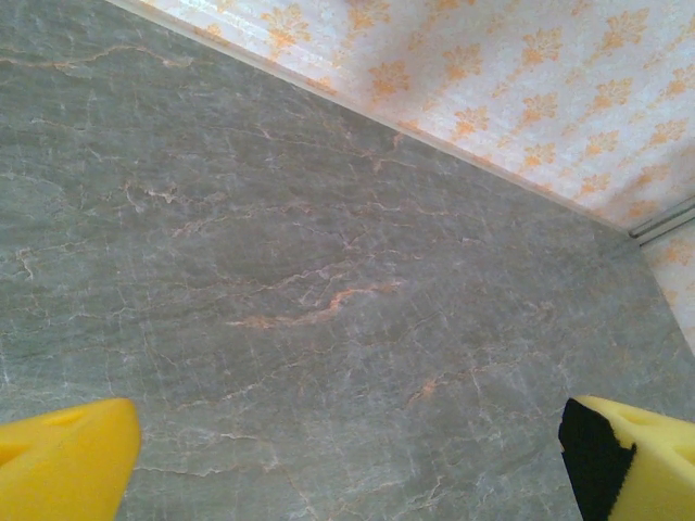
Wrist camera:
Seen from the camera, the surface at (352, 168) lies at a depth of 481 mm.
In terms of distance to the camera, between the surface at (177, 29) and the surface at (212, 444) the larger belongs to the surface at (177, 29).
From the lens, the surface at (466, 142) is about 646 mm away.
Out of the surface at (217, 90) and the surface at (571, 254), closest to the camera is the surface at (217, 90).
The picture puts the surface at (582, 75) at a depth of 558 mm.
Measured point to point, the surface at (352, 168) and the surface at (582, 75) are 345 mm apart.
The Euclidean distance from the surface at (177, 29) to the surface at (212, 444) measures 426 mm.
